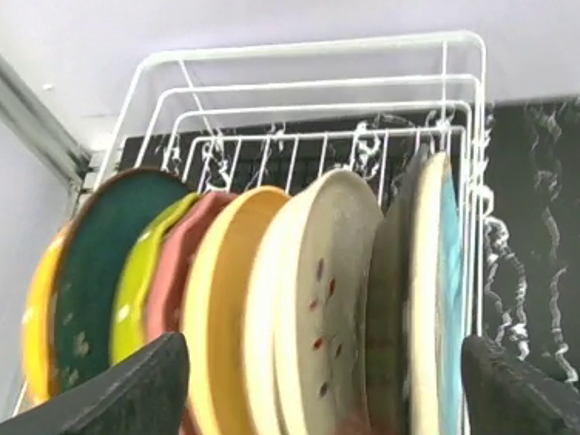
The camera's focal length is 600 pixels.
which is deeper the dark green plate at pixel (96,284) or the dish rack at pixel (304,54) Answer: dish rack
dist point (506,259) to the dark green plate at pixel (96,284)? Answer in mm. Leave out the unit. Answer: 334
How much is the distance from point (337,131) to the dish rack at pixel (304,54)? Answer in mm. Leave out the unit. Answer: 91
